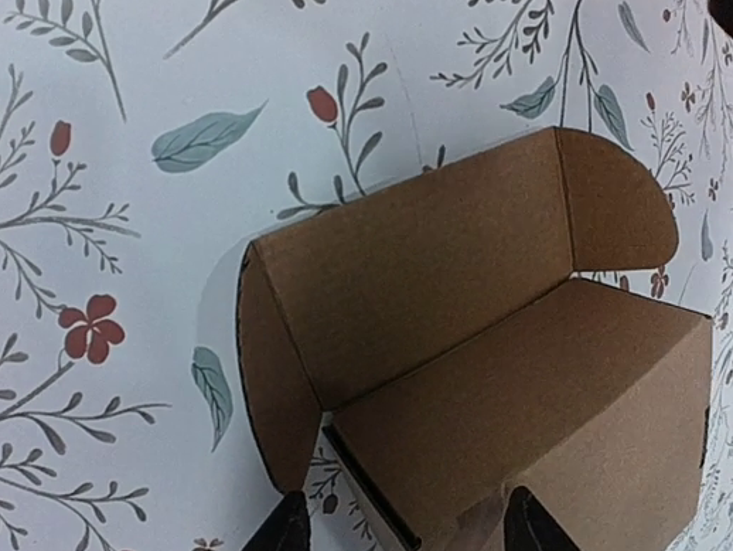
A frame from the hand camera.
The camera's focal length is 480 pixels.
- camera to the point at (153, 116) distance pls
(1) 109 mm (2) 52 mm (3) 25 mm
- (1) 109 mm
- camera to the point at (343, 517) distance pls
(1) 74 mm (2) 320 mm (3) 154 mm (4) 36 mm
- (3) 154 mm
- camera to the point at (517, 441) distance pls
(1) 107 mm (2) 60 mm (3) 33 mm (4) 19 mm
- (1) 107 mm
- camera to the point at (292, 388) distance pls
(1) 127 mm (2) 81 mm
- (1) 127 mm
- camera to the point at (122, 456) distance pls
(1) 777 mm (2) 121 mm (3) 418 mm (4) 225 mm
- (2) 121 mm
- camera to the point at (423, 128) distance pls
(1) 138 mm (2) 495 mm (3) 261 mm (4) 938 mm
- (1) 138 mm
